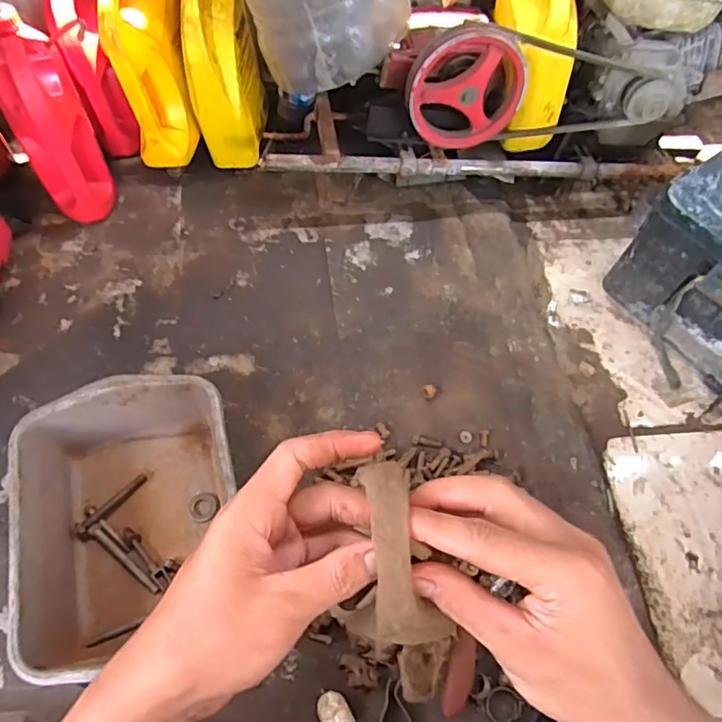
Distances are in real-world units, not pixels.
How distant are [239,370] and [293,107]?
19.68 inches

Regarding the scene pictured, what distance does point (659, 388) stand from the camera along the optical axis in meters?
0.925

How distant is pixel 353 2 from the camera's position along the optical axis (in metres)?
0.794

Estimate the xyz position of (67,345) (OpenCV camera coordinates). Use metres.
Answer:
(-0.475, -0.025, 0.886)

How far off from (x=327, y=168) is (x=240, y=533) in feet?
2.619

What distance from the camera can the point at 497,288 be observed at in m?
0.967

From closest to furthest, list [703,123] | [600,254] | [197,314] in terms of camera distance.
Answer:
[197,314] → [600,254] → [703,123]

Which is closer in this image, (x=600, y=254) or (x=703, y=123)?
(x=600, y=254)

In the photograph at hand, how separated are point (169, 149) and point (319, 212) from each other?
0.290 meters

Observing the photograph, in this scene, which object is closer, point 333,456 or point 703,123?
point 333,456

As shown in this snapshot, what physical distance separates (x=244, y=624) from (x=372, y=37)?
848 millimetres

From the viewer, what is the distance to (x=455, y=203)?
3.498 ft

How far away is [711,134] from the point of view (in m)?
1.207

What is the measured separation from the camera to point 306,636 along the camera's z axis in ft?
2.286

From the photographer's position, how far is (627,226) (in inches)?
43.05

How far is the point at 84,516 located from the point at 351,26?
0.786m

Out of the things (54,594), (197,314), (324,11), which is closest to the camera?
(54,594)

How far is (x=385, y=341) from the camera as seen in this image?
0.915m

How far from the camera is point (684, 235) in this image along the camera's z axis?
82.3 centimetres

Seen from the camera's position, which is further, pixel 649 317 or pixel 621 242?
pixel 621 242

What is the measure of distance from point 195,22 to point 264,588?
35.72 inches

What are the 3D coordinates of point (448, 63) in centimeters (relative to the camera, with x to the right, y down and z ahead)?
(13.5, -46.0, 85.9)

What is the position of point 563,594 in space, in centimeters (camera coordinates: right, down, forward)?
(8.2, 9.5, 22.3)
